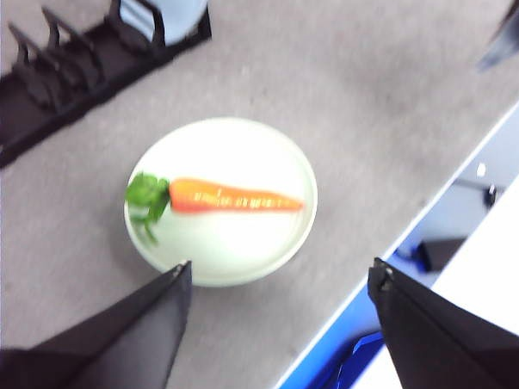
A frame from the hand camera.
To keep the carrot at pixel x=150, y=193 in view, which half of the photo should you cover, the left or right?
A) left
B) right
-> B
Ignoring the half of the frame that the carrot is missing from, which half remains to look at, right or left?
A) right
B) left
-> B
